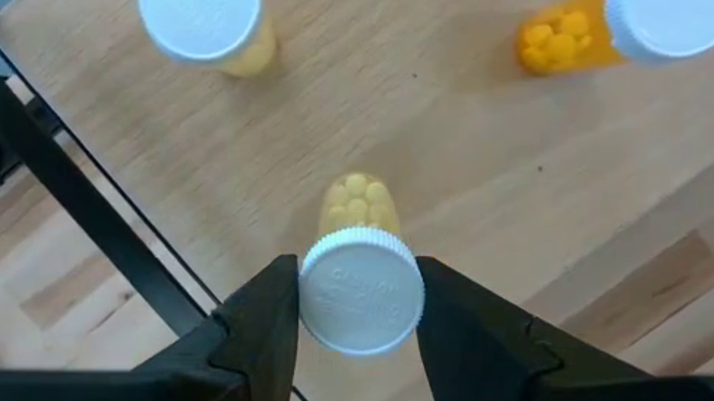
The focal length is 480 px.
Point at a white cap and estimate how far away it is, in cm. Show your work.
Location: (362, 290)
Opposite edges: (362, 227), (362, 354)
Size in the image = 354 - 227 = 127 px
Physical size ≈ 2.6 cm
Distance from the camera = focal length * physical size / size in the image = 480 * 2.6 / 127 = 9.8 cm
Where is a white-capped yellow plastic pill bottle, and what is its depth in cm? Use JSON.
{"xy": [654, 15], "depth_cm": 9.9}
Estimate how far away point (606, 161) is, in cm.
16.3
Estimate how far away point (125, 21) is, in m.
0.159
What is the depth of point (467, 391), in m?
0.078
